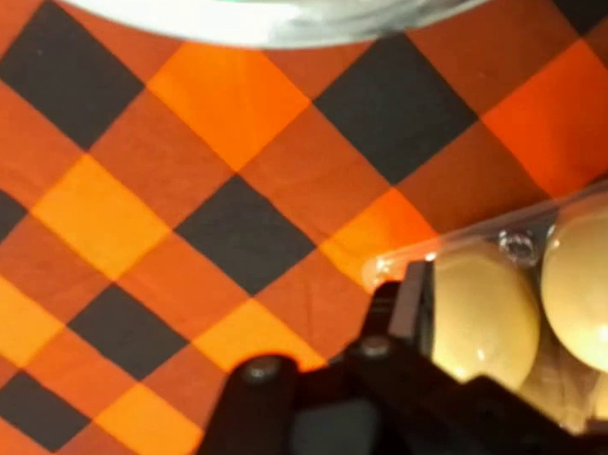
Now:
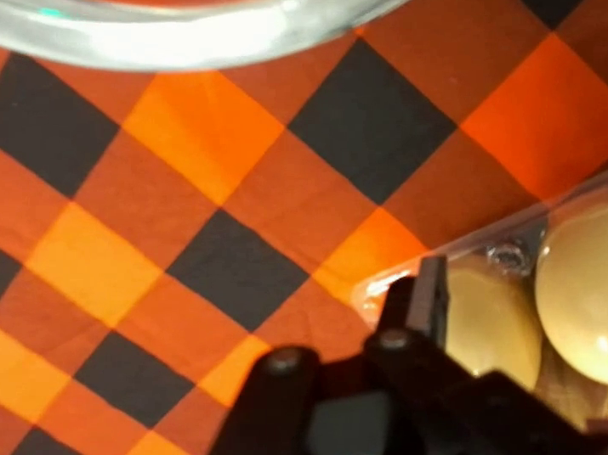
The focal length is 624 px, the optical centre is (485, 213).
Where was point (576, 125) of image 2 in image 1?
[592, 128]
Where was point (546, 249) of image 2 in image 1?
[556, 243]
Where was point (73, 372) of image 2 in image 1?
[67, 320]
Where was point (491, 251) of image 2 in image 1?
[503, 240]
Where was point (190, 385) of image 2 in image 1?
[185, 342]
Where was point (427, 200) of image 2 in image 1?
[441, 186]
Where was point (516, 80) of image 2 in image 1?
[541, 80]
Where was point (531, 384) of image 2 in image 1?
[525, 371]
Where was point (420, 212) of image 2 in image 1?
[433, 197]
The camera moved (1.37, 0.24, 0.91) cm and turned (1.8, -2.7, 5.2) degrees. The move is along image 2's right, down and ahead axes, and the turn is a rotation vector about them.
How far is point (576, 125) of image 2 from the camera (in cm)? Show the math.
Same point in image 1: (592, 128)
Lens distortion: small
Corrected for the turn = (592, 128) rotated by (-1.8, 2.7, -5.2) degrees = (615, 136)
Shift in x = 615 − 576 = 39 px
Pixels from centre = 615 − 485 = 130 px
Depth = (focal length × move right − pixels from centre × move ahead) / shift = (624 × 1.37 − 130 × 0.91) / 39 = (854.88 − 118.3) / 39 = 736.58 / 39 = 18.9 cm
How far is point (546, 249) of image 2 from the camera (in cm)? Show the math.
Same point in image 1: (556, 243)
Lens distortion: small
Corrected for the turn = (556, 243) rotated by (-1.8, 2.7, -5.2) degrees = (589, 255)
Shift in x = 589 − 546 = 43 px
Pixels from centre = 589 − 485 = 104 px
Depth = (focal length × move right − pixels from centre × move ahead) / shift = (624 × 1.37 − 104 × 0.91) / 43 = (854.88 − 94.64) / 43 = 760.24 / 43 = 17.7 cm
